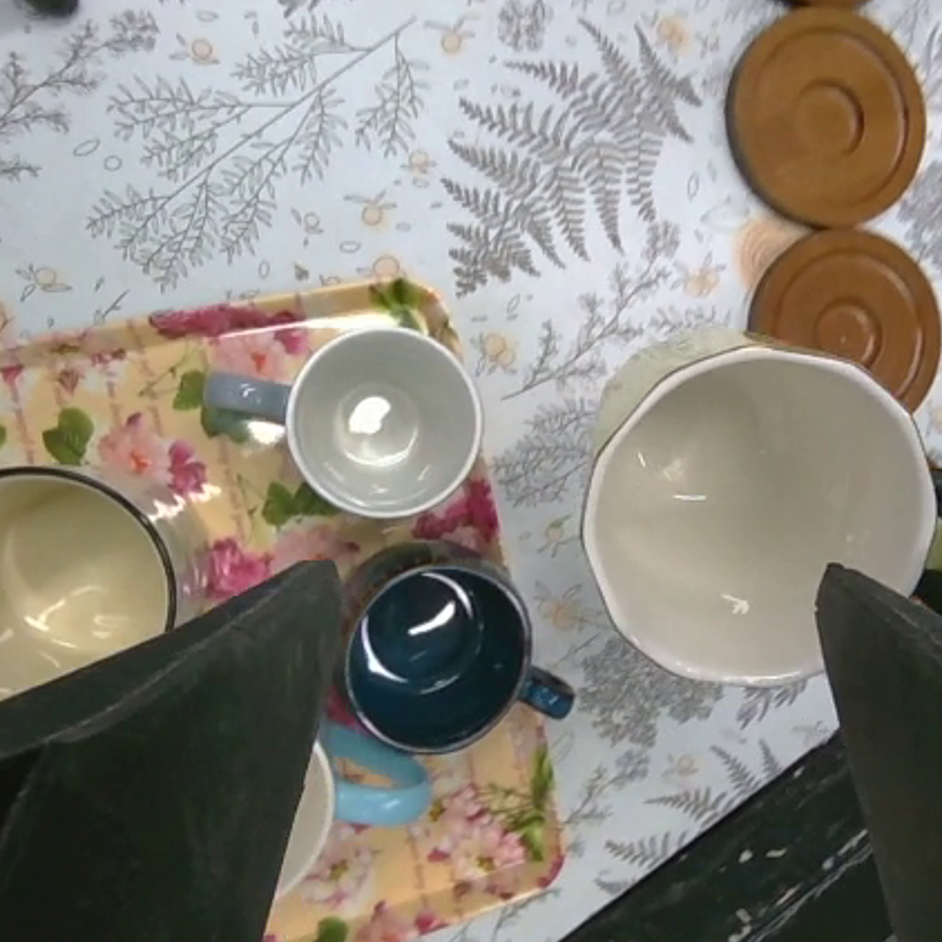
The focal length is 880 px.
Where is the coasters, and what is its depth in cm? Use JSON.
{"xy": [824, 117], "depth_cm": 44.5}
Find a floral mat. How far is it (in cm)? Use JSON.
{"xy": [25, 371], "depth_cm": 35.7}
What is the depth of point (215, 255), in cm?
37.7
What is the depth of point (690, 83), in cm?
43.1
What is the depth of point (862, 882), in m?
0.483
